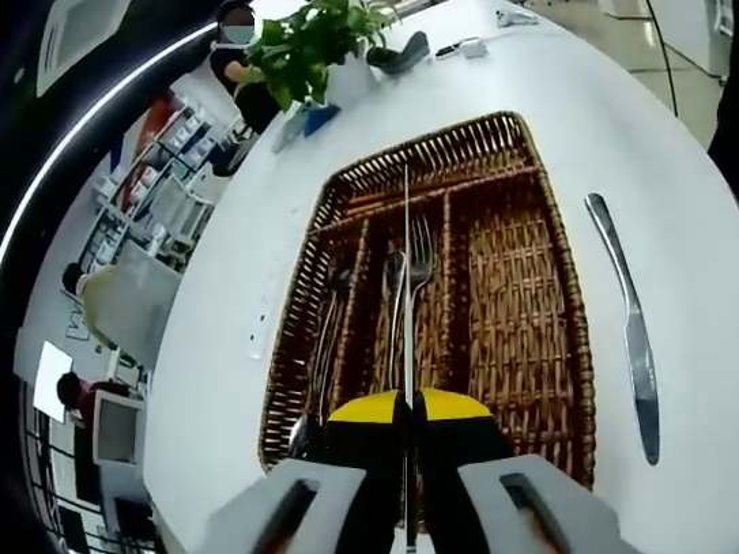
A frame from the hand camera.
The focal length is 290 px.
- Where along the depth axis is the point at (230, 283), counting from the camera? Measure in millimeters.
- 518 millimeters from the camera.
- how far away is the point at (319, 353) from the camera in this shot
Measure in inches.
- It's about 11.1 inches away.
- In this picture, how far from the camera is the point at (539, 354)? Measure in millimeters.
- Its depth is about 169 millimeters.
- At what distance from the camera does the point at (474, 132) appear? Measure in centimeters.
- Estimated at 26.8 centimeters.
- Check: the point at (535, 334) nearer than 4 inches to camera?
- No
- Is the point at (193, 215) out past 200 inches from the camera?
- No
